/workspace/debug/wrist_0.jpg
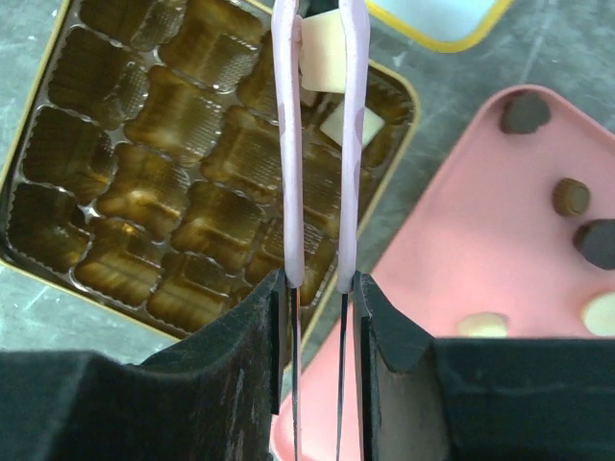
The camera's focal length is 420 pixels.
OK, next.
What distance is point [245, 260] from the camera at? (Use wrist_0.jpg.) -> Roughly 27.0 centimetres
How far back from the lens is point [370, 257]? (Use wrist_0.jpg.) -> Roughly 28.0 centimetres
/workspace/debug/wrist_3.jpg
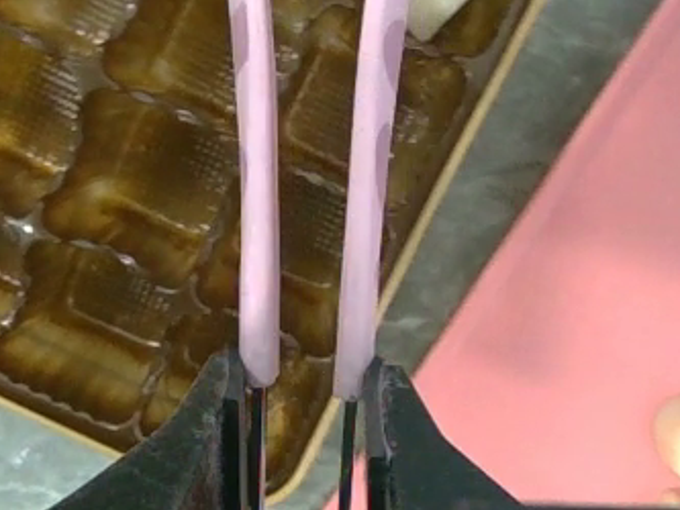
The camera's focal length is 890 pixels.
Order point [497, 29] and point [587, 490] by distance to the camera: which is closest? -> Point [497, 29]
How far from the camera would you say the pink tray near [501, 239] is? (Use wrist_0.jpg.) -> Roughly 26.9 centimetres
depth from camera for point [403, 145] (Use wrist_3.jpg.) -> Roughly 25.3 centimetres
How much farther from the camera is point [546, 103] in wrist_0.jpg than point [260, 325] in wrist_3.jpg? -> 9.6 centimetres
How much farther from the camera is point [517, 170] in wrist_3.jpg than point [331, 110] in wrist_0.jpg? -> 4.6 centimetres
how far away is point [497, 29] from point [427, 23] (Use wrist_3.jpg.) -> Roughly 2.6 centimetres
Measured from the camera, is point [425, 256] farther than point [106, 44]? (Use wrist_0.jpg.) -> Yes
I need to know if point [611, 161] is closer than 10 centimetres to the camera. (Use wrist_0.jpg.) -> No
